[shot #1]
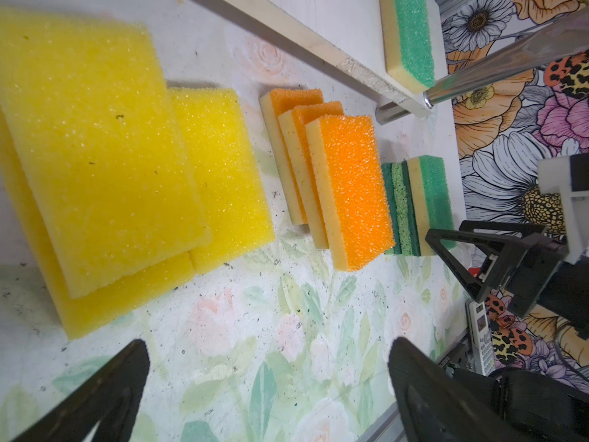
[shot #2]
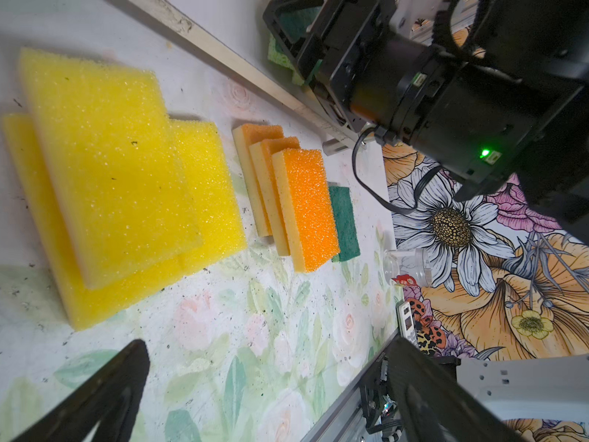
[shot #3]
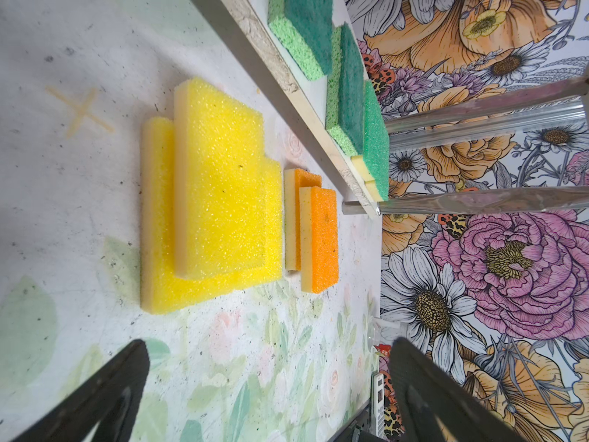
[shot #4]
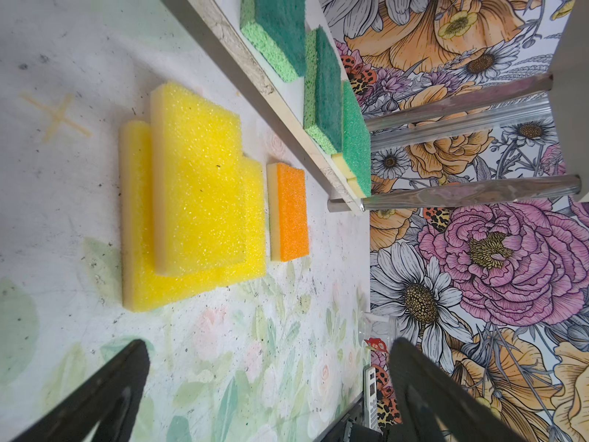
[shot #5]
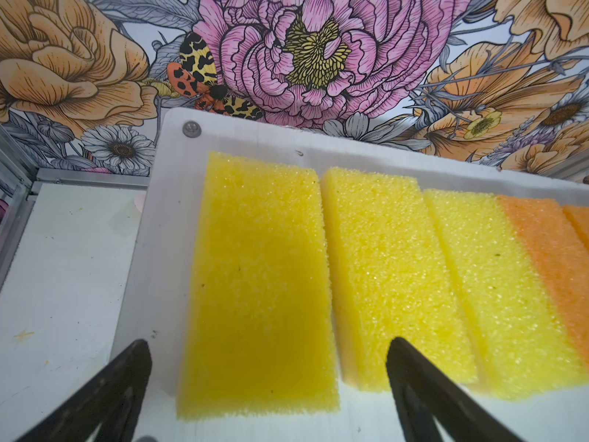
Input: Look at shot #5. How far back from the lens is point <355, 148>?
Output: 21.1 centimetres or so.
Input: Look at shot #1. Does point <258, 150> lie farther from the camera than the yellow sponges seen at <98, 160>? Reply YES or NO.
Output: YES
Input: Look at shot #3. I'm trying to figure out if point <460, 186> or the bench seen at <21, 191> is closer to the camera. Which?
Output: The nearer one is the bench seen at <21, 191>.
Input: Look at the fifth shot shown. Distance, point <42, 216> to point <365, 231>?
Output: I'd say 55.3 centimetres.
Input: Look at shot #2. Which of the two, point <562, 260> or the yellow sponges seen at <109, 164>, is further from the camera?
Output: That's point <562, 260>.
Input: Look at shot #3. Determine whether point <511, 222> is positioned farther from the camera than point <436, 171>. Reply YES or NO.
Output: NO
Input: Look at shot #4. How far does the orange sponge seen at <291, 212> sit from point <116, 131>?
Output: Best guess: 20.8 centimetres.
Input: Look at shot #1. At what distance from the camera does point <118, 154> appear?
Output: Roughly 10.9 centimetres from the viewpoint.
